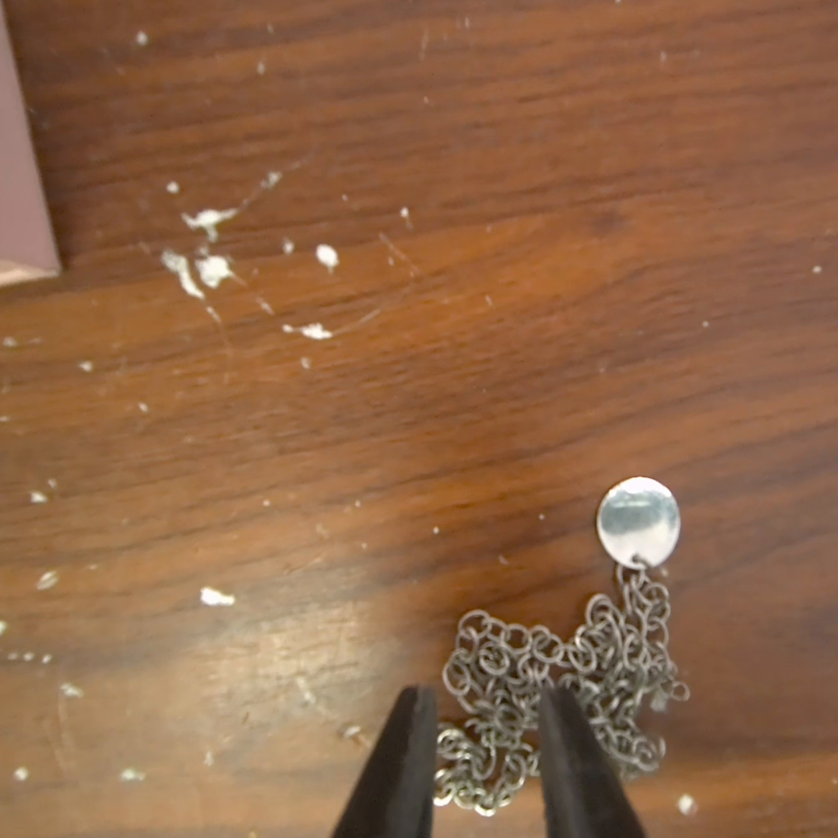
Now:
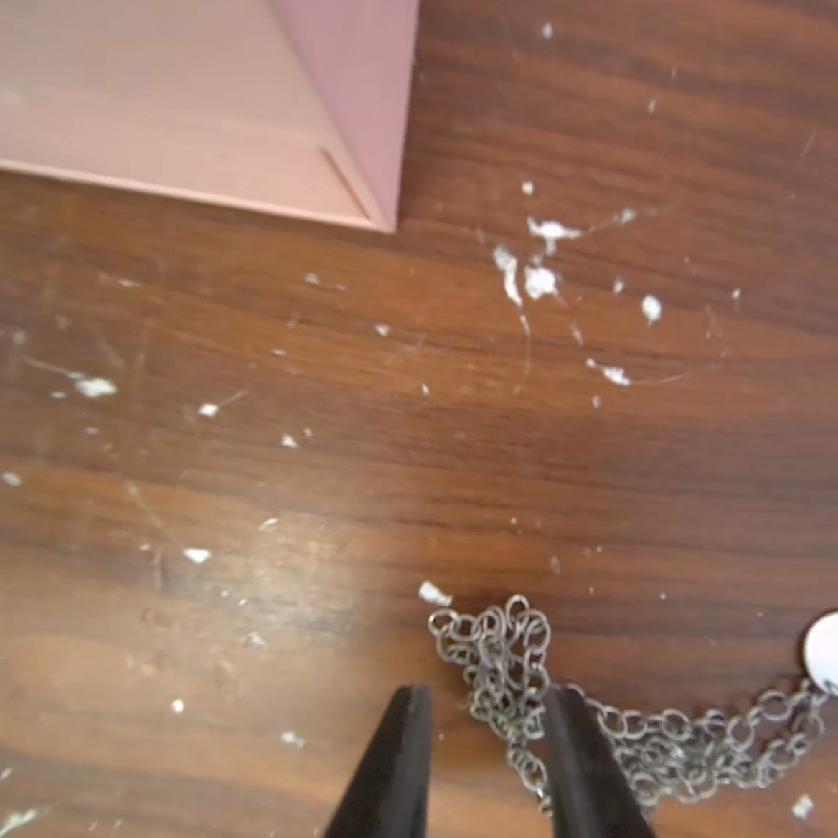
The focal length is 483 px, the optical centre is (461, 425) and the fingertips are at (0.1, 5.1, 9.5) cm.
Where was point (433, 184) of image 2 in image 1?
[88, 216]
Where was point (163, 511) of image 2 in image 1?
out of view
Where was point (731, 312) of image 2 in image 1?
[405, 231]
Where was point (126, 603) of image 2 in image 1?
out of view
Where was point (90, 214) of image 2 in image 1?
out of view
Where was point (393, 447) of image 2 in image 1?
[132, 471]
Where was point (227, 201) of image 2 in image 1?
out of view
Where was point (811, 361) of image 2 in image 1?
[502, 249]
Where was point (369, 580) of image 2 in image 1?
[153, 603]
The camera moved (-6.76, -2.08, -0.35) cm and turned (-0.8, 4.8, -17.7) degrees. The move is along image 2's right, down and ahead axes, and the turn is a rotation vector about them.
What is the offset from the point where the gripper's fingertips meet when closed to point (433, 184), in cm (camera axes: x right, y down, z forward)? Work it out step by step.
Match in image 1: (88, 216)
Lens distortion: small
Corrected for the turn = (88, 216) rotated by (0.8, -4.8, 17.7) degrees = (107, 76)
Shift in x = 107 - 433 = -326 px
Pixels from centre = 107 - 461 = -354 px
Depth = (focal length * move right - pixels from centre * move ahead) / shift = (483 * (-6.76) - (-354) * (-0.35)) / (-326) = (-3265.08 - 123.9) / (-326) = -3388.98 / (-326) = 10.4 cm
Right of the camera ~ -0.6 cm
Down from the camera ~ -4.8 cm
Offset = (right, down, depth) - fingertips = (-0.6, -4.8, 10.4) - (0.1, 5.1, 9.5) = (-0.7, -9.9, 0.9) cm
Between the fingers? no
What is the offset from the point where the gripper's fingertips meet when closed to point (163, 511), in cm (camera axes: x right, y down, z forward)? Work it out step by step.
Match in image 1: out of view, so can't triangulate
Estimated depth ~ 10.4 cm
Right of the camera ~ -6.5 cm
Down from the camera ~ 1.7 cm
Offset = (right, down, depth) - fingertips = (-6.5, 1.7, 10.4) - (0.1, 5.1, 9.5) = (-6.6, -3.4, 0.9) cm
Between the fingers? no
